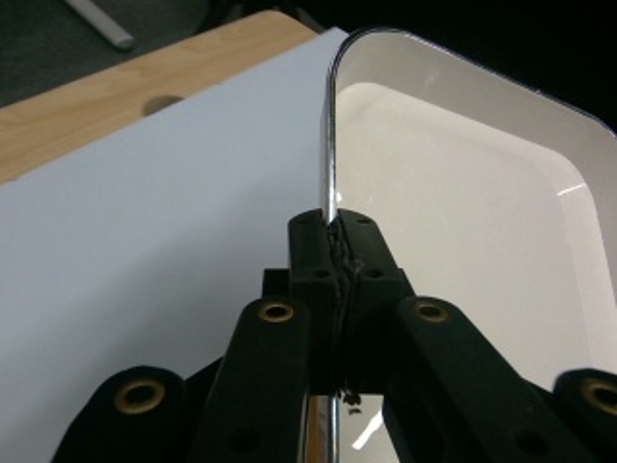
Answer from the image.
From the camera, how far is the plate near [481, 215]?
I'd estimate 17.5 centimetres.
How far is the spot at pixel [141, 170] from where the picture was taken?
Approximately 31.8 centimetres.
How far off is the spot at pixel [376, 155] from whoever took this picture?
It's roughly 16.6 centimetres from the lens.
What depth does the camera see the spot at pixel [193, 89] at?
Around 41.6 centimetres.
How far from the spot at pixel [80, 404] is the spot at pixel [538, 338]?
Just about 22.4 centimetres.
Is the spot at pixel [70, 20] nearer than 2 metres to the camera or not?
Yes.
